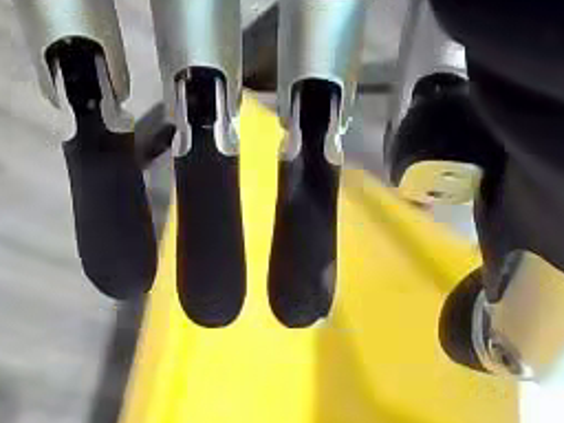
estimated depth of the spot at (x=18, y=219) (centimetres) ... 64.7
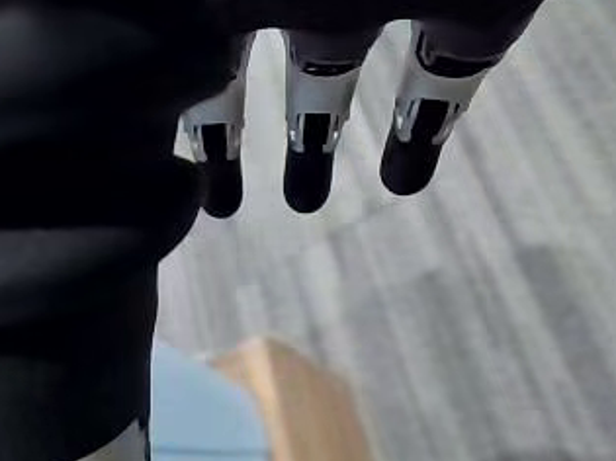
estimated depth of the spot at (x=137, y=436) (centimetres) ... 6.5
